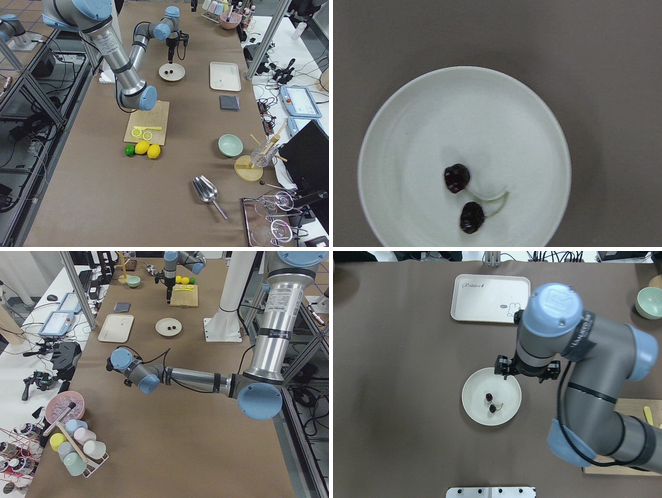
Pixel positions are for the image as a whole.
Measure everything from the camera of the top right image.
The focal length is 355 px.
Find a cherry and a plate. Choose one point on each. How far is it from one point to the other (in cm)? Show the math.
Cherry: at (472, 218), depth ≈ 33.3 cm
Plate: at (388, 125), depth ≈ 33.8 cm
Difference across the image ≈ 11.9 cm
Depth difference = 33.8 − 33.3 = 0.5 cm
Total distance = √(difference across the image² + depth difference²) = √(11.9² + 0.5²) = 11.9 cm
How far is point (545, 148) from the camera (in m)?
0.340
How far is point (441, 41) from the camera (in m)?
0.355
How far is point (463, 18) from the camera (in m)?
0.354
